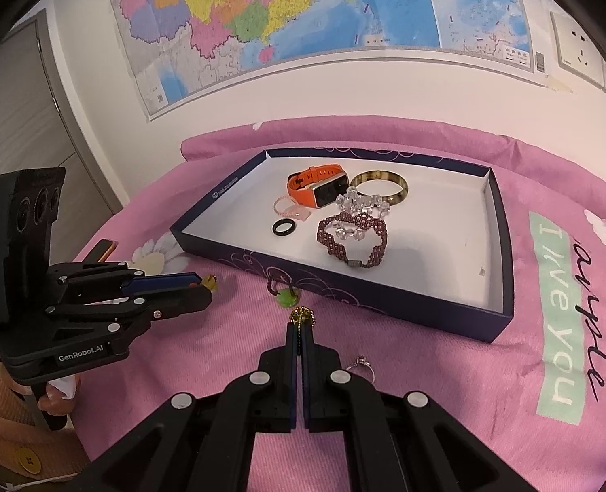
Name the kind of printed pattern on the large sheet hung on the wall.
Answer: A colorful map
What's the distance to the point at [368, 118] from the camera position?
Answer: 32.9 centimeters.
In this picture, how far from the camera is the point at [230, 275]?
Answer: 20.5 centimeters.
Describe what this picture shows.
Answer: Black grippers are held over a pink cloth where a shallow dark-edged box holds bracelets and a wrist device with an orange strap, with a few more small pieces of jewelry lying outside it.
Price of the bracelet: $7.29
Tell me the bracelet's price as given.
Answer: The bracelet's price is $7.29.
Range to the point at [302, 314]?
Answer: 12.3 centimeters.
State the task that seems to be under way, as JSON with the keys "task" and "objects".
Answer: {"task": "picking up small jewelry items, likely to sort them into the box", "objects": ["jewelry", "shallow box", "grippers"]}
